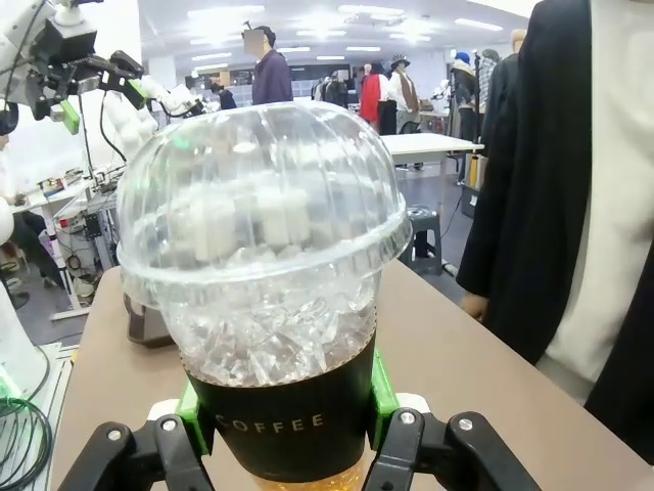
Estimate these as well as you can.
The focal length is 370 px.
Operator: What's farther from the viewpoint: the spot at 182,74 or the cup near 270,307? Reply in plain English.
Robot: Probably the spot at 182,74.
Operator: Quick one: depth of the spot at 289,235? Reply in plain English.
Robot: I'd say 8.0 centimetres.
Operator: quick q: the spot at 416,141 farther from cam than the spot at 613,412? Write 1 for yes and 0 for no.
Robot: 1
